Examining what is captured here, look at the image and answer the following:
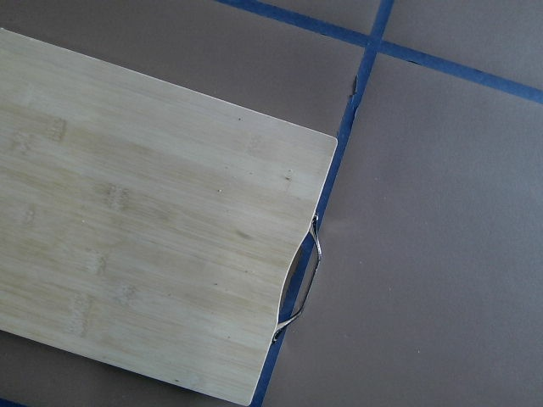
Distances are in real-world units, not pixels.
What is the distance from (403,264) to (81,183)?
0.932 feet

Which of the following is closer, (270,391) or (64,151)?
(64,151)

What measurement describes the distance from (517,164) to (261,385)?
295mm

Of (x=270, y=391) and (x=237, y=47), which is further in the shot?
(x=270, y=391)

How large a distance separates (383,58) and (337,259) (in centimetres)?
17.5

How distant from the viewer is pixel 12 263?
33.4 cm

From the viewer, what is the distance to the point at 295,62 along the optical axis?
0.331 meters

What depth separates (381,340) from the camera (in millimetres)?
348

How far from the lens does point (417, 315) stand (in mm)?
347

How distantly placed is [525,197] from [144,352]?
35.6 centimetres

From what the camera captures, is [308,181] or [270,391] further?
[270,391]

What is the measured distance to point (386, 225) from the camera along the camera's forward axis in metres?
0.341

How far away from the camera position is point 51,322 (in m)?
0.338

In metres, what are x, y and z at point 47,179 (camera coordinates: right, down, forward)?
(-0.189, -0.019, 0.329)

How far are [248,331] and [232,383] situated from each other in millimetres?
49

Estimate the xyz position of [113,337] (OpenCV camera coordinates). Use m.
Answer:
(-0.138, 0.117, 0.339)

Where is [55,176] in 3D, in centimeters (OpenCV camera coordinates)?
(-18.2, -2.1, 32.9)

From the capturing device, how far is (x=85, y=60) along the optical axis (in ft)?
1.060

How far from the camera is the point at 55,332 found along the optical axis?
0.338 m

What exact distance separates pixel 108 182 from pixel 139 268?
3.03 inches

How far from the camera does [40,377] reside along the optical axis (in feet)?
1.142
